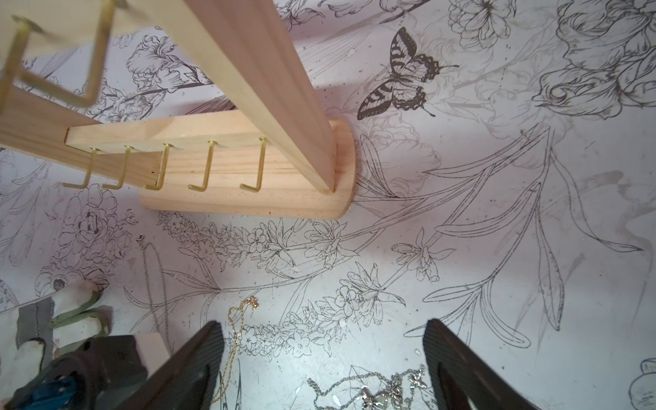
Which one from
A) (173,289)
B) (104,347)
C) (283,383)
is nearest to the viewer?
(104,347)

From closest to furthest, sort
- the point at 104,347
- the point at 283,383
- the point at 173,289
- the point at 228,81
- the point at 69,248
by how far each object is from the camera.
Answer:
1. the point at 228,81
2. the point at 104,347
3. the point at 283,383
4. the point at 173,289
5. the point at 69,248

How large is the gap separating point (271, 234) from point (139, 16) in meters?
0.180

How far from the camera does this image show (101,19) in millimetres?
60

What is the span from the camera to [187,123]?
0.153 m

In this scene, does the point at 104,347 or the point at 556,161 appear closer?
the point at 104,347

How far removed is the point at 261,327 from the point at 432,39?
0.293m

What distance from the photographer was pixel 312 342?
20.5cm

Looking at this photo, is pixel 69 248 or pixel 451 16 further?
pixel 69 248

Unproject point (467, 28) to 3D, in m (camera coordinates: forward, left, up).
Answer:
(0.206, -0.122, 0.145)

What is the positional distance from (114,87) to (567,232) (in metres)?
0.529

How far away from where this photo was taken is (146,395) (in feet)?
0.200

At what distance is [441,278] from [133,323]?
324mm

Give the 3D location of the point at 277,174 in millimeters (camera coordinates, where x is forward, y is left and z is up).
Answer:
(223, 48, 28)

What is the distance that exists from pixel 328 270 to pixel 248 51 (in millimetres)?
171

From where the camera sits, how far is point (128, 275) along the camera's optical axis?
0.269 meters

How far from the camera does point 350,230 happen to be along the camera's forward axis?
20.9cm

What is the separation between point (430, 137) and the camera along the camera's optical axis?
0.202m

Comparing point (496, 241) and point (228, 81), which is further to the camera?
point (496, 241)

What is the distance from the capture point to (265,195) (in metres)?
0.223

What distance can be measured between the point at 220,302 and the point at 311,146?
0.182m

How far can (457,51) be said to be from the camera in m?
0.206

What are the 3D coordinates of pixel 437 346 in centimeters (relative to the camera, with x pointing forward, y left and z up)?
(8.8, -4.0, -4.8)
